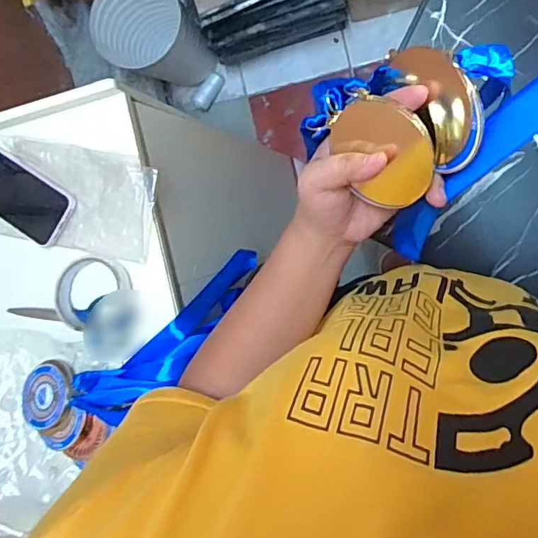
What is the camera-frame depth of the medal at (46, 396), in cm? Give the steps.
Edge pixels: (46, 362), (46, 429)
True size across the view: about 8.0 cm
Size in the image = 429 - 362 = 67 px
Focal length: about 520 px
Depth = focal length * true size / size in the image = 520 * 8.0 / 67 = 62.1 cm
